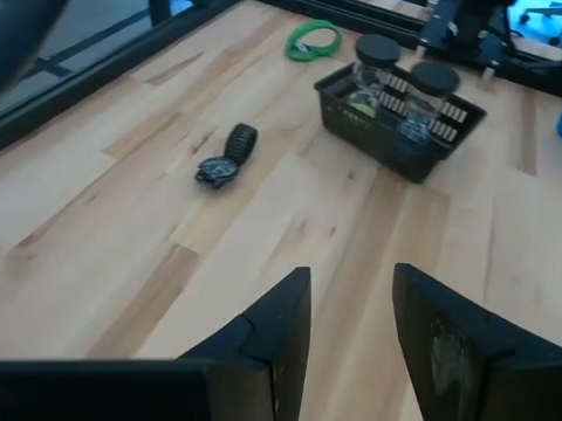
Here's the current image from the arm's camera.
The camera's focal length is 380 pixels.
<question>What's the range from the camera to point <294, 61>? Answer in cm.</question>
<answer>52.5 cm from the camera.</answer>
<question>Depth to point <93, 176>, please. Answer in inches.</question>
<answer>It's roughly 14.3 in from the lens.</answer>
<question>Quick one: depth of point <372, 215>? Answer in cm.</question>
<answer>Maybe 35.0 cm.</answer>
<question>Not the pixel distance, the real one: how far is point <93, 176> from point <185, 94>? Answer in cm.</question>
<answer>Just about 15.2 cm.</answer>
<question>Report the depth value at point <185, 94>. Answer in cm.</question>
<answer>That's 45.5 cm.</answer>
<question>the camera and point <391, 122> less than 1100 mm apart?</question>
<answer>yep</answer>
